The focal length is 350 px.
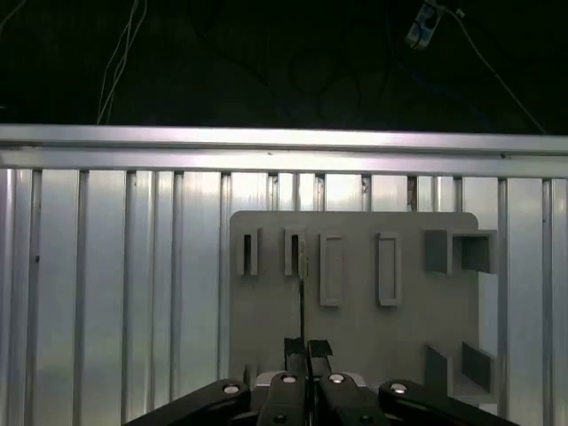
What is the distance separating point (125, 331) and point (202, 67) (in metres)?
1.04

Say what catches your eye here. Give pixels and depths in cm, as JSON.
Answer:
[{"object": "ribbed aluminium counter", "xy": [107, 267], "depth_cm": 29.1}, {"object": "flat grey fixture plate", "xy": [355, 337], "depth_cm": 28.7}]

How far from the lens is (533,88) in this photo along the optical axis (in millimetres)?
1162

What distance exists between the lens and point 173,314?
29.4 cm

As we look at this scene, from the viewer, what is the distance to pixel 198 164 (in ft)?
0.97

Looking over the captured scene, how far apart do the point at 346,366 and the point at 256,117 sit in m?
0.96

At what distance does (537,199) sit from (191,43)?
44.62 inches

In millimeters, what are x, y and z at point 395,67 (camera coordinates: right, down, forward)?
(369, -495, 1144)

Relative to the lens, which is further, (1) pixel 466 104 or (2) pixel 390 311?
(1) pixel 466 104

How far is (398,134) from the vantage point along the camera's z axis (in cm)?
30.0

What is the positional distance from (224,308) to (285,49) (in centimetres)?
105.5

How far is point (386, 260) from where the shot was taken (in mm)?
281

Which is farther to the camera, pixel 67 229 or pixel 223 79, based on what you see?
pixel 223 79

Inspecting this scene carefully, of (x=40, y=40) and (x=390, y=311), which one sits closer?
(x=390, y=311)

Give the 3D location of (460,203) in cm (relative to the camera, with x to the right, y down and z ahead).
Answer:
(15.4, -1.3, 30.3)

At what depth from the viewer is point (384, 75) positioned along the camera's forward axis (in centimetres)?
114.3

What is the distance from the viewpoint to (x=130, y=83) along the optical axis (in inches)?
44.75

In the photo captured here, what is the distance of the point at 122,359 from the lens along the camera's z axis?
0.947 feet
